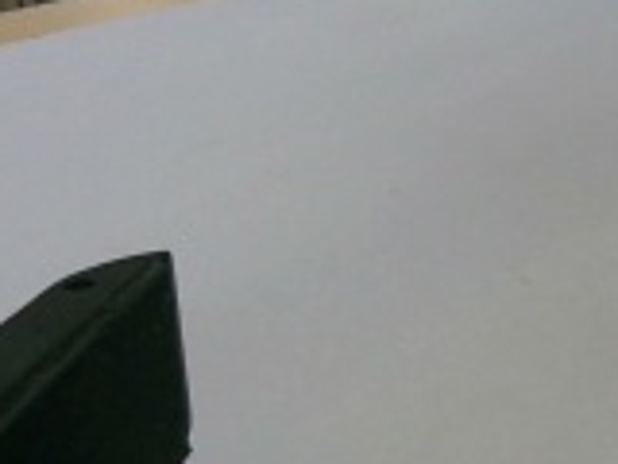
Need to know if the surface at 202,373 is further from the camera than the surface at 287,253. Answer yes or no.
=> No.
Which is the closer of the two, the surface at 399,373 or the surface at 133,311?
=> surface at 133,311
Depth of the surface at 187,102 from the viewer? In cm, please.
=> 45.1
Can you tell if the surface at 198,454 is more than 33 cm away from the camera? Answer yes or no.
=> No.
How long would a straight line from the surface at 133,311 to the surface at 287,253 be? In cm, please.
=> 25.6
